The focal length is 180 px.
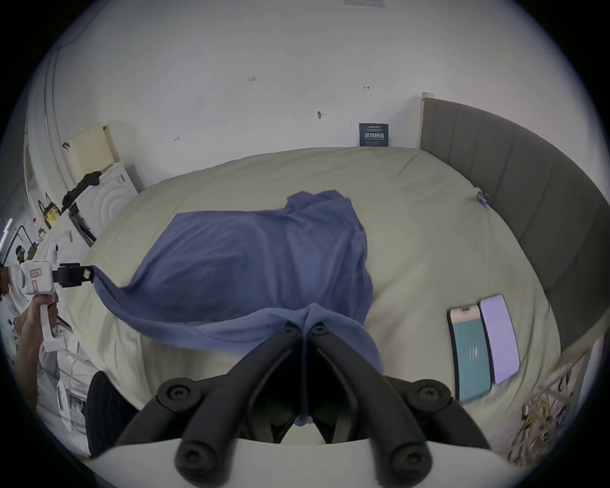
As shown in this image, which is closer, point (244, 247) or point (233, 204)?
point (244, 247)

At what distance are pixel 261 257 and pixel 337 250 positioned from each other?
15.4 centimetres

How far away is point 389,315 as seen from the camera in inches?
10.08

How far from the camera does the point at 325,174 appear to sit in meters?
0.610

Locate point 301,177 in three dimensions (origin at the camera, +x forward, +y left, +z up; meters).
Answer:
(0.616, 0.012, 0.239)

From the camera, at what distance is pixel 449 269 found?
0.282 meters

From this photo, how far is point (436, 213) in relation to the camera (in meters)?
0.379

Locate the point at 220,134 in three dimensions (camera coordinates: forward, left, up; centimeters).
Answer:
(91.8, 53.2, 69.0)

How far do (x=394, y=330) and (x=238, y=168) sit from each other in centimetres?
90.4

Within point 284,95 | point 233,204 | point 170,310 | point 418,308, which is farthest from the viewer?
point 284,95

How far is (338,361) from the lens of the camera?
0.065 m

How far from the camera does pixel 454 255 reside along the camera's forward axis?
297mm

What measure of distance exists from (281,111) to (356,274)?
0.977 m

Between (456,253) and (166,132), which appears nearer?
(456,253)

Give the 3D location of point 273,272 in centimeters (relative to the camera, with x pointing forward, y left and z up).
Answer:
(32.9, 5.9, -5.2)

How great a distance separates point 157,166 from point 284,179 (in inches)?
49.46

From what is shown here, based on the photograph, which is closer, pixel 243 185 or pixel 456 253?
pixel 456 253

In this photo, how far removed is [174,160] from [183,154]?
10.2 centimetres

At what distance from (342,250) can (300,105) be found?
0.905 m

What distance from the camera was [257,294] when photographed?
307mm

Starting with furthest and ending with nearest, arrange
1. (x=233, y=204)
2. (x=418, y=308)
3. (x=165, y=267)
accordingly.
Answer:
(x=233, y=204), (x=165, y=267), (x=418, y=308)

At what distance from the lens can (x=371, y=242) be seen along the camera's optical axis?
0.360 m

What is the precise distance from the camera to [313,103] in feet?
2.584
